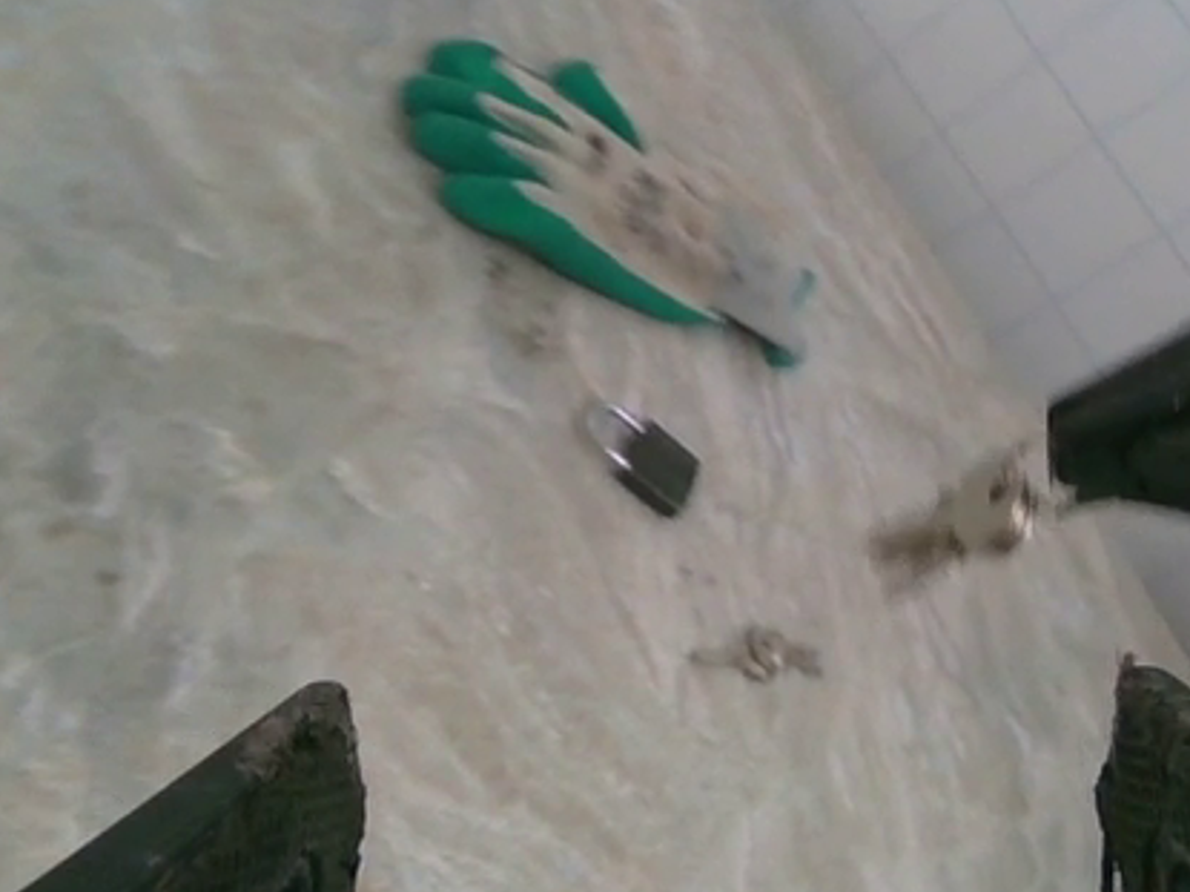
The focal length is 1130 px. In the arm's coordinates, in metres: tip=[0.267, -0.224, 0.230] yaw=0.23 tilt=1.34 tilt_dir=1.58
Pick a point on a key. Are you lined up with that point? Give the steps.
Key: at (970, 517)
Where the gripper would land if lowered straight down: below the image
Offset right in the image ≈ 0.093 m
Offset up in the image ≈ 0.084 m
Image right, in the arm's axes = (cos(yaw), sin(yaw)) = (cos(0.23), sin(0.23)) = (0.974, 0.228)
Image up, in the arm's axes = (-sin(yaw), cos(yaw)) = (-0.228, 0.974)
Move = offset right × image right + offset up × image up = 0.093 × (0.974, 0.228) + 0.084 × (-0.228, 0.974) = (0.071, 0.103) m
Target = tip + move = (0.267, -0.224) + (0.071, 0.103) = (0.338, -0.121) m
Length of the move = √(0.071² + 0.103²) = 0.125 m
Lined up (within 0.02 m)? 0.125 ≥ 0.02, so no
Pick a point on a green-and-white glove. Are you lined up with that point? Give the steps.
Green-and-white glove: at (577, 187)
Where the gripper would land if lowered straight down: below the image
Offset right in the image ≈ 0.090 m
Offset up in the image ≈ 0.342 m
Image right, in the arm's axes = (cos(yaw), sin(yaw)) = (cos(0.23), sin(0.23)) = (0.974, 0.228)
Image up, in the arm's axes = (-sin(yaw), cos(yaw)) = (-0.228, 0.974)
Move = offset right × image right + offset up × image up = 0.090 × (0.974, 0.228) + 0.342 × (-0.228, 0.974) = (0.010, 0.354) m
Target = tip + move = (0.267, -0.224) + (0.010, 0.354) = (0.277, 0.130) m
Length of the move = √(0.010² + 0.354²) = 0.354 m
Lined up (within 0.02 m)? 0.354 ≥ 0.02, so no
